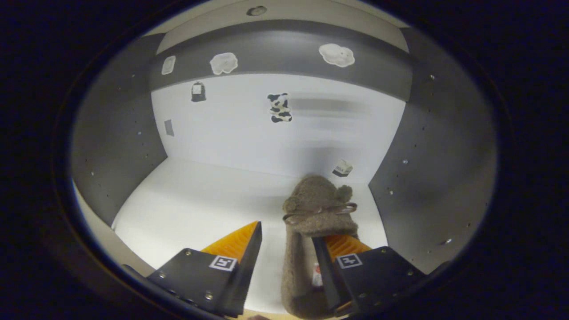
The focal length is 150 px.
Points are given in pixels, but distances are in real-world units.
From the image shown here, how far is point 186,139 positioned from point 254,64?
219mm

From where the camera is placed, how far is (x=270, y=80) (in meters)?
0.167

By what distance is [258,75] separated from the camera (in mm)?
163

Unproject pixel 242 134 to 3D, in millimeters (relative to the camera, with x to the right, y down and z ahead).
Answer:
(-73, -57, 230)

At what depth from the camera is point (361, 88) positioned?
0.506 feet

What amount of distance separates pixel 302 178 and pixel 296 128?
0.117 meters

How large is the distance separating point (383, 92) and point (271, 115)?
17.9 cm

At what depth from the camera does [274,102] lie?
0.189 m

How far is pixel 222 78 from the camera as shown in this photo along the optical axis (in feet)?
0.544

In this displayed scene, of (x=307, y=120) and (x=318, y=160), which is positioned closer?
(x=307, y=120)

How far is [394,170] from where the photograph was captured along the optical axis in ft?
0.611

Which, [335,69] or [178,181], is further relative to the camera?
[178,181]

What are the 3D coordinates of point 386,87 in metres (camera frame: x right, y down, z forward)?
(0.150, -0.128, 0.141)

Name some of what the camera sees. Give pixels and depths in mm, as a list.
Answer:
- white cabinet shelf (200, 200): 210 mm
- brown fuzzy shoe (318, 209): 126 mm
- back wall (275, 133): 223 mm

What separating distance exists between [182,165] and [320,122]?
32.3 cm

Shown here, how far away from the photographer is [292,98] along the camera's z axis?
0.182 metres

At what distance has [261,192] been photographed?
0.247m
